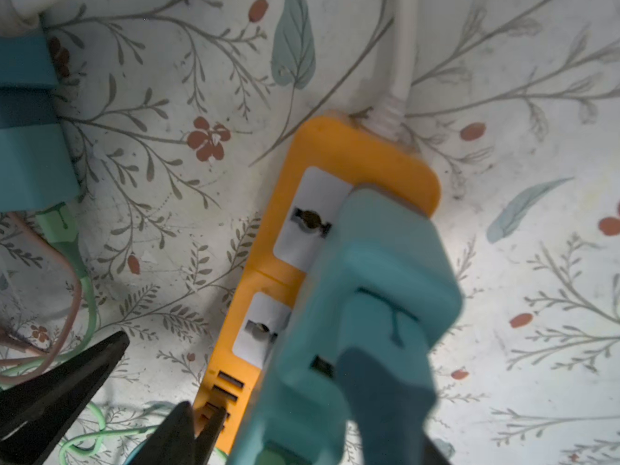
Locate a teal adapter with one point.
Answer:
(300, 423)

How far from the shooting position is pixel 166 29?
123 millimetres

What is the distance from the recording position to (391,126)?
0.118 meters

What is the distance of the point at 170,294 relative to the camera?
166 mm

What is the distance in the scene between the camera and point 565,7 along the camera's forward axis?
0.103m

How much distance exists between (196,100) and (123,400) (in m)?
0.194

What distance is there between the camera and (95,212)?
0.157 m

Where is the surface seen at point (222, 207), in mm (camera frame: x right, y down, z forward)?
(-41, -11, 144)

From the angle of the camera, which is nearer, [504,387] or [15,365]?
[504,387]

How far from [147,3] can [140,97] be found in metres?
0.033

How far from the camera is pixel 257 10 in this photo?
11.6 centimetres

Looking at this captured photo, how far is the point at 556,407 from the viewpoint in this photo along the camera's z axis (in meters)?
0.149

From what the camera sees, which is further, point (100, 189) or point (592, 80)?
point (100, 189)

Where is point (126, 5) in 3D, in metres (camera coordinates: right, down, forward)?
(-0.073, -0.084, 0.122)

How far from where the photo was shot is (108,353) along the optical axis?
139mm

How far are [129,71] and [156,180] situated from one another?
0.043 metres

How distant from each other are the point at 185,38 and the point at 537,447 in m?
0.238

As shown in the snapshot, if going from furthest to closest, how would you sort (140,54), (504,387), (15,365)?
(15,365)
(504,387)
(140,54)
